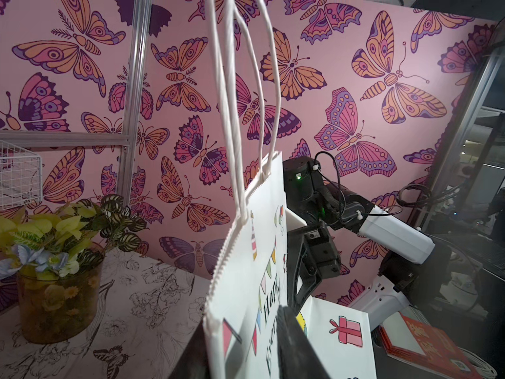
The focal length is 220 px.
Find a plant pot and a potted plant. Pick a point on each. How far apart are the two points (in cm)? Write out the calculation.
Plant pot: at (56, 304), depth ≈ 47.8 cm
Potted plant: at (50, 249), depth ≈ 45.0 cm
Offset in the image plane ≈ 11.9 cm
Depth offset = 47.8 − 45.0 = 2.8 cm
Distance = √(offset in the image plane² + depth offset²) = √(11.9² + 2.8²) = 12.2 cm
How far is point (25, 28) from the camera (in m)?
0.474
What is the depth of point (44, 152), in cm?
56.5
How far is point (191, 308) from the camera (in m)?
0.679
